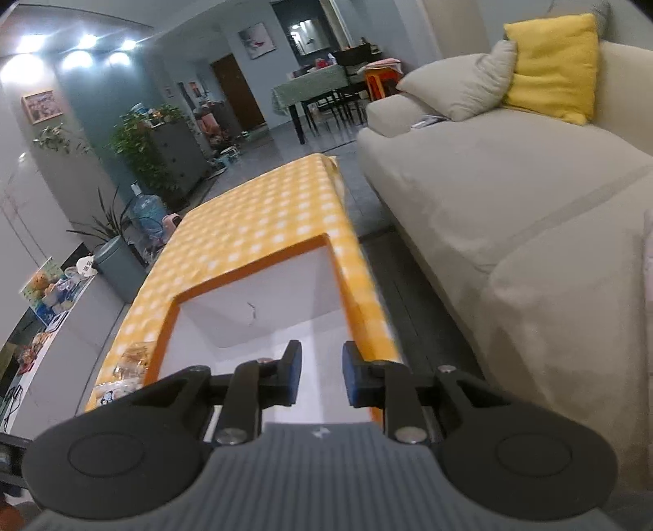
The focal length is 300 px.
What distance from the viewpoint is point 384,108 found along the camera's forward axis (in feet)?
3.318

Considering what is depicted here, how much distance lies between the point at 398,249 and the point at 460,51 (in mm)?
2127

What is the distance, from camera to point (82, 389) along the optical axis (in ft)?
3.821

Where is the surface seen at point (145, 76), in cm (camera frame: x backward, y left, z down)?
(-303.0, 244.2, -274.0)

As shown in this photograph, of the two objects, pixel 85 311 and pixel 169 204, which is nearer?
pixel 85 311

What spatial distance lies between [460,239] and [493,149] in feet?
0.980

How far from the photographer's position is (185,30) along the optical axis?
10.578 ft

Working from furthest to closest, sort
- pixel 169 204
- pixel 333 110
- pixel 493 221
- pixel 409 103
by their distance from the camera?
pixel 333 110
pixel 169 204
pixel 409 103
pixel 493 221

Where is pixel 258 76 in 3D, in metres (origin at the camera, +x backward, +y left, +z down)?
(-4.159, 1.026, -3.216)

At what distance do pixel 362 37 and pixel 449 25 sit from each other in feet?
4.955

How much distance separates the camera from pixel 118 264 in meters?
1.565

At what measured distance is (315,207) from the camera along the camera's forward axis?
67.2 cm

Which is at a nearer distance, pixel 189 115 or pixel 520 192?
pixel 520 192

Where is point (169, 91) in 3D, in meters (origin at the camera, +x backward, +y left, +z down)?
(-3.707, 2.375, -2.858)

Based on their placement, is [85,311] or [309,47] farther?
[309,47]

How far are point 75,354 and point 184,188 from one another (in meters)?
2.246

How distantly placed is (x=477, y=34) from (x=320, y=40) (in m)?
3.212

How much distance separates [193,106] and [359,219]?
15.983ft

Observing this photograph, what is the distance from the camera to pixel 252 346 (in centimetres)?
39.9

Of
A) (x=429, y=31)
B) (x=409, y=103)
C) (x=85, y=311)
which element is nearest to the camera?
(x=409, y=103)

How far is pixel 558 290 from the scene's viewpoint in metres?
0.288

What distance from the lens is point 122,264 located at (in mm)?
1590

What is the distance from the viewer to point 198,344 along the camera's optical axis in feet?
1.203
